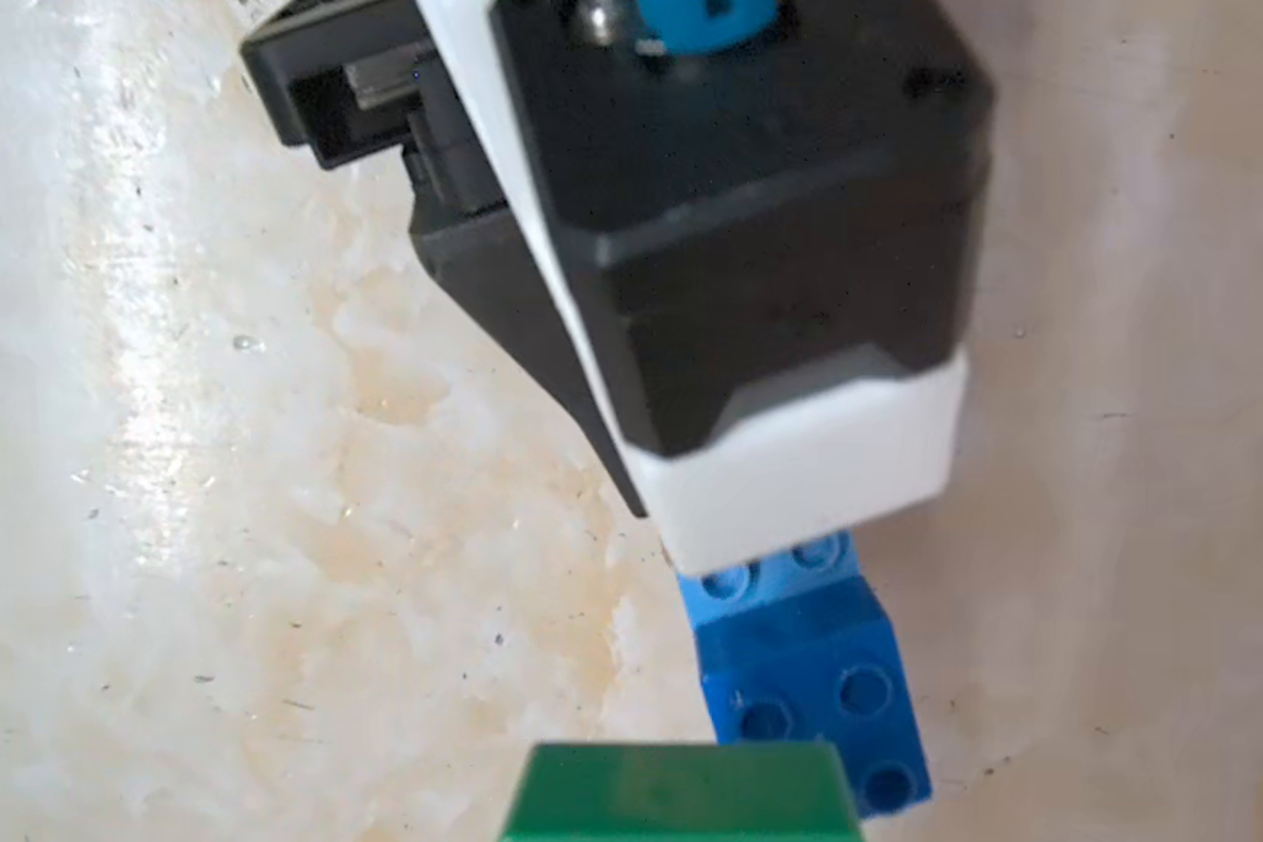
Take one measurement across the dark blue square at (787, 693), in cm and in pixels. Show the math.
True span ≈ 3.2 cm
Edges: (710, 715), (903, 662)
Span in the image = √((903 − 710)² + (715 − 662)²) = 200 px
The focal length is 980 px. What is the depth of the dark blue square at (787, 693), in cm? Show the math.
Distance from the camera = focal length × true span / span in the image = 980 × 3.2 / 200 = 15.7 cm
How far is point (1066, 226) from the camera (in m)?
0.227
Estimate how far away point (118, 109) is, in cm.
19.8
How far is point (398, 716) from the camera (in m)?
0.242
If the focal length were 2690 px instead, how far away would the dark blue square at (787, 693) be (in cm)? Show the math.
Distance from the camera = focal length × true span / span in the image = 2690 × 3.2 / 200 = 43.0 cm
